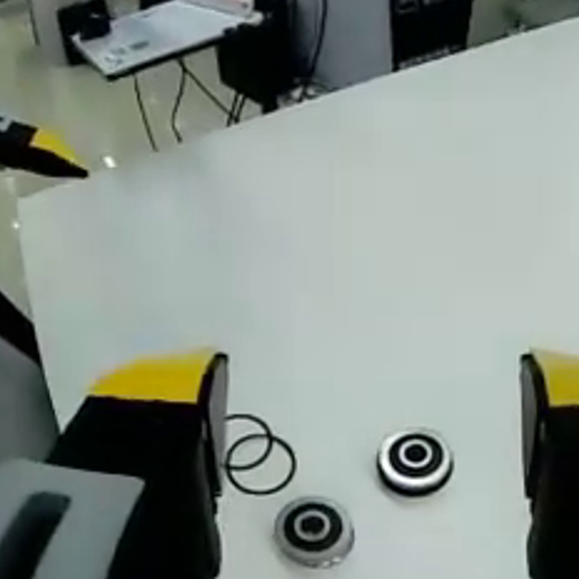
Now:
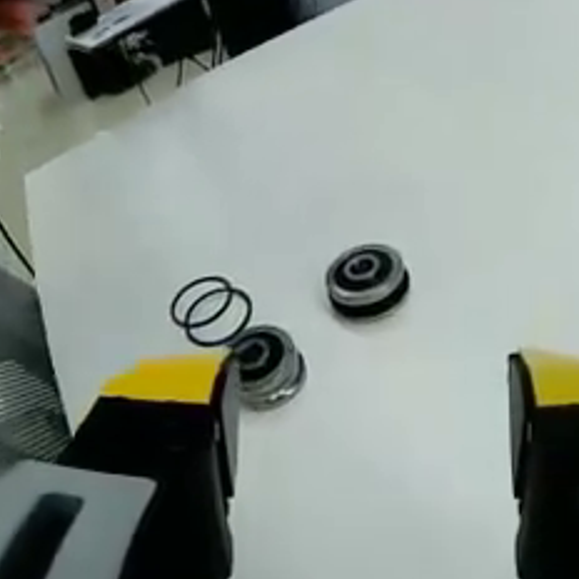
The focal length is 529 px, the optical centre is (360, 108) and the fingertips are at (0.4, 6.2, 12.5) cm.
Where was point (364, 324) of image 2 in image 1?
[412, 504]
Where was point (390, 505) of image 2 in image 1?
out of view
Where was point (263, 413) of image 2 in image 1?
[315, 570]
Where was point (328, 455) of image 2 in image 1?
out of view
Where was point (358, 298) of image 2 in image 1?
[411, 483]
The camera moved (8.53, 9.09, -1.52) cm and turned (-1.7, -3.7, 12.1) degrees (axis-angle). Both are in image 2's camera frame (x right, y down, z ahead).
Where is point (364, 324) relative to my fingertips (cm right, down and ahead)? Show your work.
Match in image 1: (412, 504)
Lens distortion: too large to triangulate
Depth ≈ 25.4 cm
Right of the camera ≈ 0.2 cm
Down from the camera ≈ 11.1 cm
Offset = (right, down, depth) − fingertips = (0.2, 11.1, 25.4) − (0.4, 6.2, 12.5) = (-0.2, 4.9, 12.9) cm
If I closed now, would that point be between the fingertips? no
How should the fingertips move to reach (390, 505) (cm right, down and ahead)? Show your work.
Match in image 1: out of view, so can't triangulate
Depth ≈ 16.0 cm
Right of the camera ≈ 1.1 cm
Down from the camera ≈ 15.2 cm
Offset = (right, down, depth) − fingertips = (1.1, 15.2, 16.0) − (0.4, 6.2, 12.5) = (0.7, 9.0, 3.5) cm
If I closed now, would that point be between the fingertips? no
